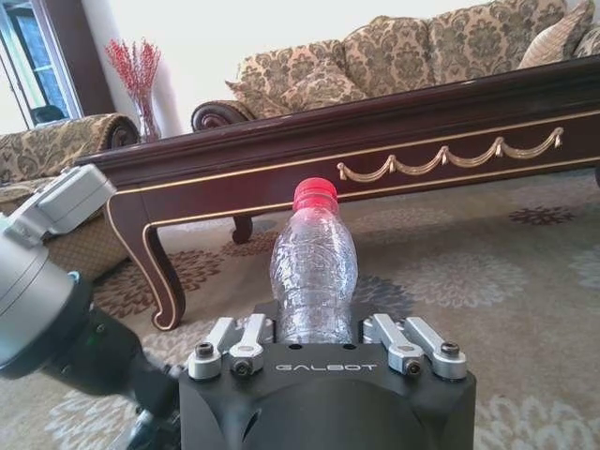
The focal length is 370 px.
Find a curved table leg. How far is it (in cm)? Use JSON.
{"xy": [126, 211], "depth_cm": 93.3}
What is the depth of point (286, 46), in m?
2.664
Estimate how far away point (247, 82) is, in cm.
247.4
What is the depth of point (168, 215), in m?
0.919
